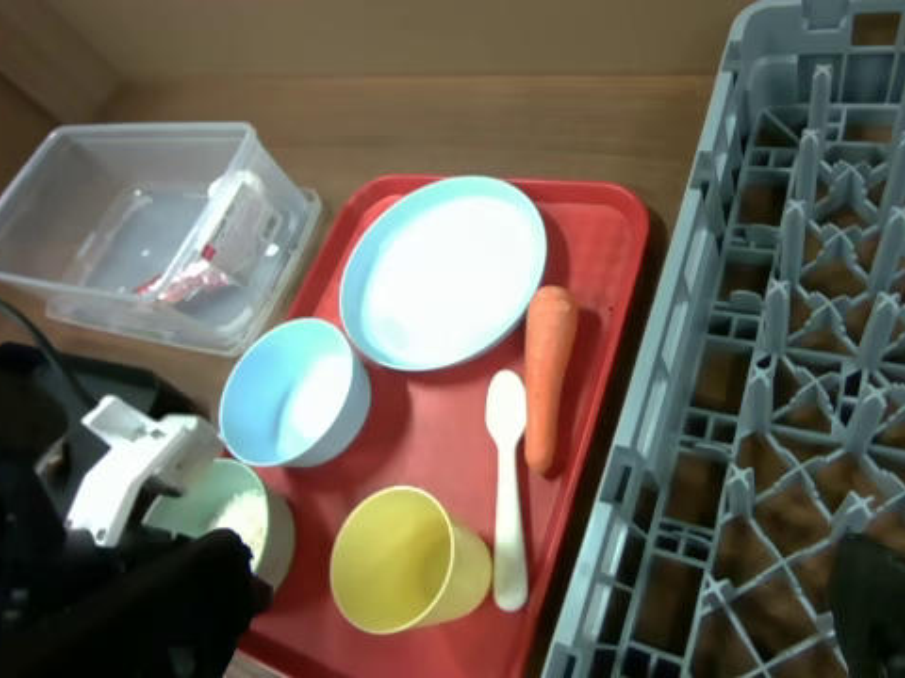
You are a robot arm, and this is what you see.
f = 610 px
Q: If the small pale blue bowl @ (295,394) were pushed to the left in the image, would it end up nearer the photo's centre?
A) no B) yes
A: A
Q: To hold on to the small pale blue bowl @ (295,394) for as long as possible while panning, which way should the camera go, right or left?
A) left B) right
A: A
